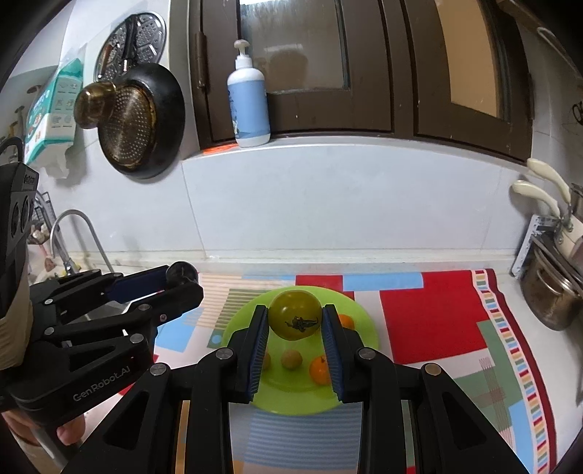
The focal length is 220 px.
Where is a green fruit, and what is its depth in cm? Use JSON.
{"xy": [294, 315], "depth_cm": 10.5}
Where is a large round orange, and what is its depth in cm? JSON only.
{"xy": [319, 367], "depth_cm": 23.5}
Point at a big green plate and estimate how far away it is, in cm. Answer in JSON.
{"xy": [286, 392], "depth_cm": 23.4}
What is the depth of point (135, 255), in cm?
46.0
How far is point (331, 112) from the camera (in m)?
0.328
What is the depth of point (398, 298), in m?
0.355
